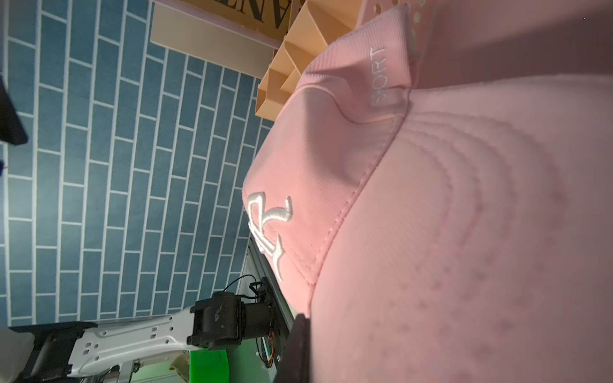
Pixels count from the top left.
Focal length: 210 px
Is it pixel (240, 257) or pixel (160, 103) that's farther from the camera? pixel (240, 257)
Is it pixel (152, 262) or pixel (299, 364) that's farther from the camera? pixel (152, 262)
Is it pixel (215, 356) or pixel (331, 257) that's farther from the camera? pixel (215, 356)
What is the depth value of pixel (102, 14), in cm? 45.0
